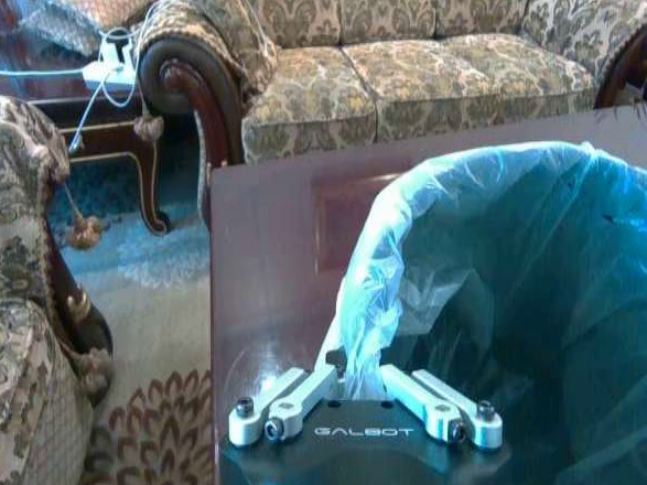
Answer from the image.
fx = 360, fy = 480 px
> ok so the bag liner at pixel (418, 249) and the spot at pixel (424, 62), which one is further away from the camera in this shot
the spot at pixel (424, 62)
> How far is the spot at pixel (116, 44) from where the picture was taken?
1.28 m
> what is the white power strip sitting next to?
it's next to the curved wooden arm of the sofa.
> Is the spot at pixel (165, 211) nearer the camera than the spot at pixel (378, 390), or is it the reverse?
the spot at pixel (378, 390)
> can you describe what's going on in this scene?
it looks like a living room seen from a robot gripper's camera, with the gripper over a shiny dark wooden surface beside a lined bin. behind it there's a patterned sofa with carved wooden arms, and part of a matching seat shows on the left. a floral rug covers some of the floor, and a white power strip with cables sits in the top left.
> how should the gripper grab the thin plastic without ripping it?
pinch the rim gently and lift slowly
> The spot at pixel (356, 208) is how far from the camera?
0.82 m
